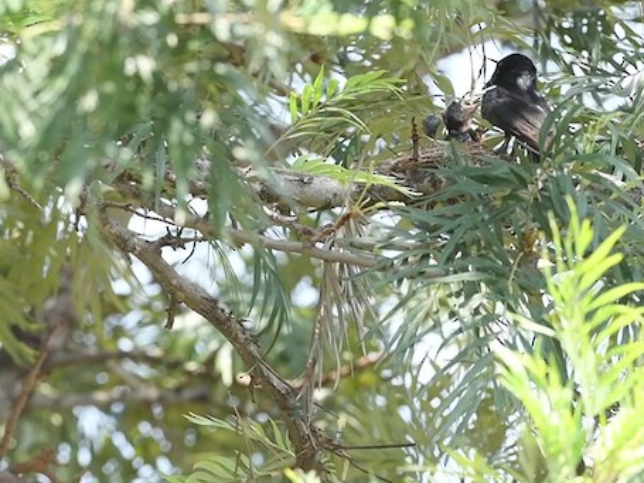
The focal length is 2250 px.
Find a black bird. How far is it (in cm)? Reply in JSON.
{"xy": [515, 101], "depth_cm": 299.8}
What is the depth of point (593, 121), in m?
2.815
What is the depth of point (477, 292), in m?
2.557
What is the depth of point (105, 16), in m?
1.945
